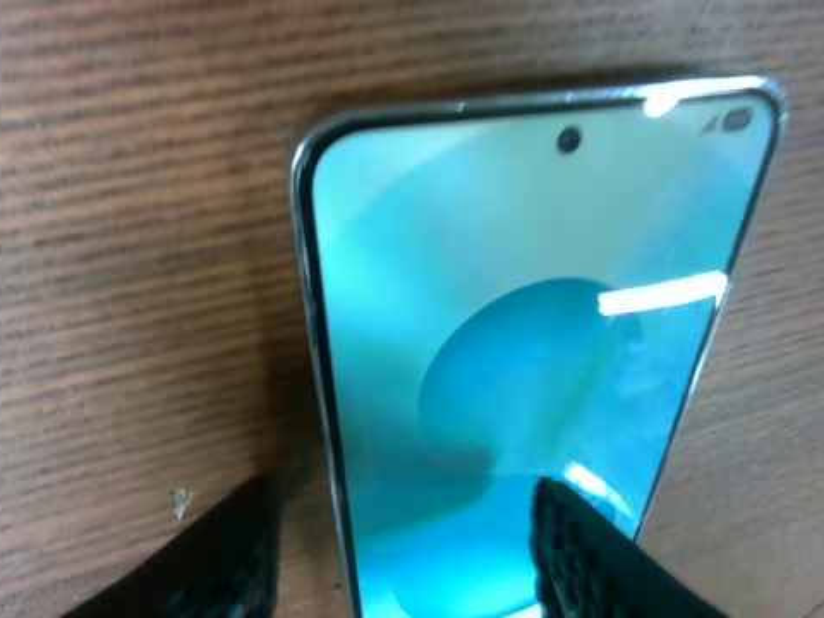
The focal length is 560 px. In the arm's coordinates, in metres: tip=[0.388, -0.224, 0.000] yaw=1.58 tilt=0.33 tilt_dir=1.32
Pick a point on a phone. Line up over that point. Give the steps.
Phone: pixel (522, 222)
Where the gripper would land: (396, 474)
Gap right in the image ≈ 0.020 m
Gap up in the image ≈ 0.047 m
Image right, in the arm's axes = (cos(yaw), sin(yaw)) = (cos(1.58), sin(1.58)) = (-0.009, 1.000)
Image up, in the arm's axes = (-sin(yaw), cos(yaw)) = (-1.000, -0.009)
Move = gap right × image right + gap up × image up = 0.020 × (-0.009, 1.000) + 0.047 × (-1.000, -0.009) = (-0.047, 0.020) m
Goal = tip + move = (0.388, -0.224) + (-0.047, 0.020) = (0.341, -0.204) m
Length of the move = √((-0.047)² + 0.020²) = 0.051 m
Already lined up (within 0.02 m)? 0.051 ≥ 0.02, so no
